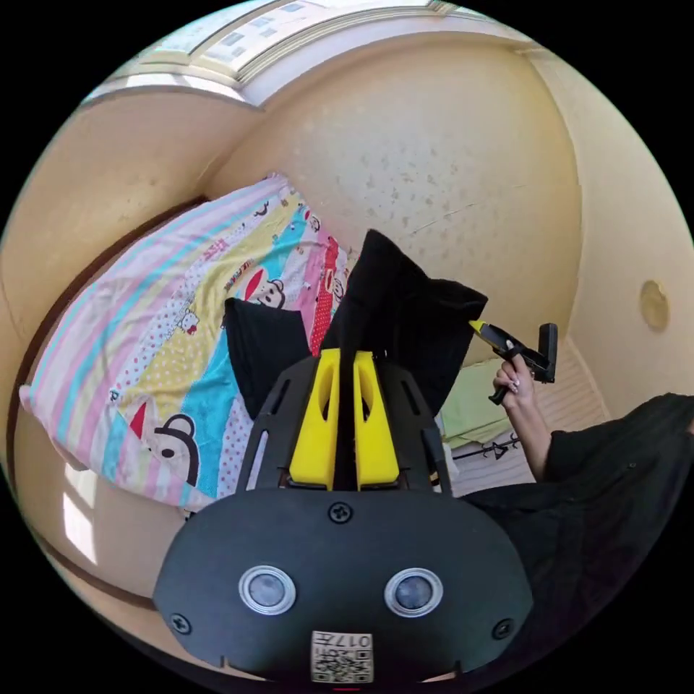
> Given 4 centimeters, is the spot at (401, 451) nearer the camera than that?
no
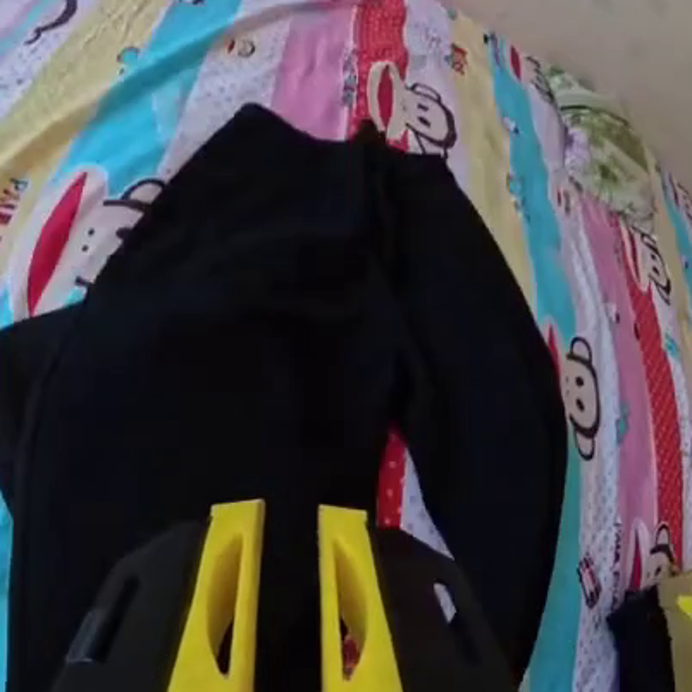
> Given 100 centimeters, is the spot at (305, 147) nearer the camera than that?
yes
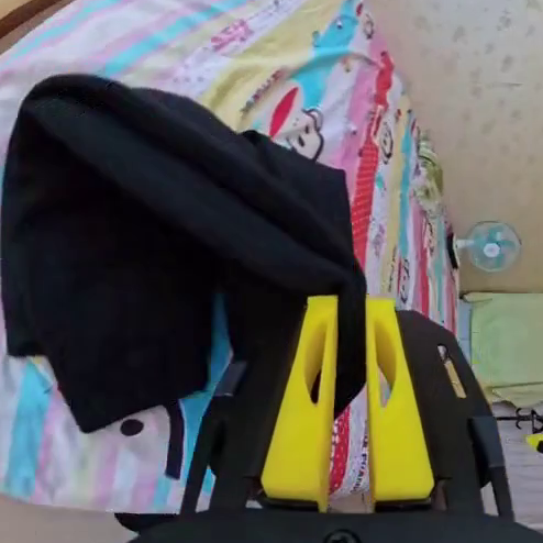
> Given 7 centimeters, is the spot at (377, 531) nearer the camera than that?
yes
